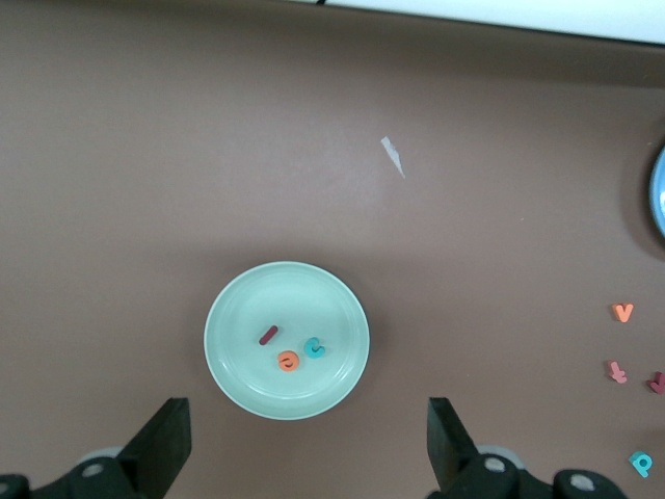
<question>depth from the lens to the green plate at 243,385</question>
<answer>approx. 50 centimetres</answer>
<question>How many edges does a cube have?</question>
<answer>A cube has 12 edges.</answer>
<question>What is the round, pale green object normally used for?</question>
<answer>Serving or holding food</answer>
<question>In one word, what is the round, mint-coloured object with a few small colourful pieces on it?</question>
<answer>Plate</answer>
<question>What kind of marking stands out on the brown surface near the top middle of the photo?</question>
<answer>A pale, jagged streak</answer>
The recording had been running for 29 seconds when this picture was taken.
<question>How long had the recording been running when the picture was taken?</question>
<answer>The recording had been running for 29 seconds.</answer>
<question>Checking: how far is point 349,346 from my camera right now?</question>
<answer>approx. 50 centimetres</answer>
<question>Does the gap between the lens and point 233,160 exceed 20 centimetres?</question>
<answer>yep</answer>
